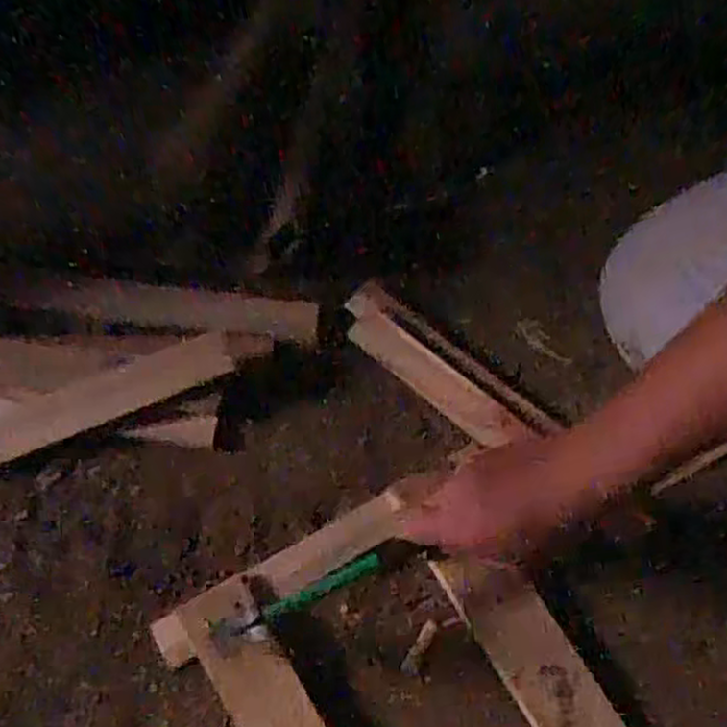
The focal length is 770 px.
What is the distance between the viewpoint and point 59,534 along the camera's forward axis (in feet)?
1.90

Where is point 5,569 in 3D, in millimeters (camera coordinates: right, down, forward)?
(-272, 155, 567)

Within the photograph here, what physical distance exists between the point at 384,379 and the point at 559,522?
18.4 cm

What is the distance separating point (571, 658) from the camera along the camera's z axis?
0.54m

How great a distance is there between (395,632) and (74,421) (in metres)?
0.30

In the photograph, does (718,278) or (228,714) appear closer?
(228,714)

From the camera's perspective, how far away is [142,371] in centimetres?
61.1

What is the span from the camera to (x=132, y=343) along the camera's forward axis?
614 mm

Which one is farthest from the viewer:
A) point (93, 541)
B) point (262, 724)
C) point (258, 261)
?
point (258, 261)

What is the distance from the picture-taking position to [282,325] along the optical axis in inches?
25.60

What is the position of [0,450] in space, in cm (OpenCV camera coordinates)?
(-28.2, 6.8, 59.4)

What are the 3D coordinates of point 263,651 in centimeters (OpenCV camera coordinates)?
(-7.3, 20.8, 53.8)

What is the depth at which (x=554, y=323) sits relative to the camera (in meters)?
0.65

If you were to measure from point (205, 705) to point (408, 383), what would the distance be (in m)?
0.30

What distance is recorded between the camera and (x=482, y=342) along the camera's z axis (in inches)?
26.09

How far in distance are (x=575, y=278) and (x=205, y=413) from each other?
0.31 metres

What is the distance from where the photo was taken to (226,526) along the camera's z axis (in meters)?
0.59

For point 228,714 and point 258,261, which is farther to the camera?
point 258,261

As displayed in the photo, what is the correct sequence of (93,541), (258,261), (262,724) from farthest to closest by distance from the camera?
(258,261) > (93,541) > (262,724)

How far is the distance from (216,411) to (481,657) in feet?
0.92

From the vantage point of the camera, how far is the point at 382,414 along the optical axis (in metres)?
0.64

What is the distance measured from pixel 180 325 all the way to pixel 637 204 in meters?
0.36
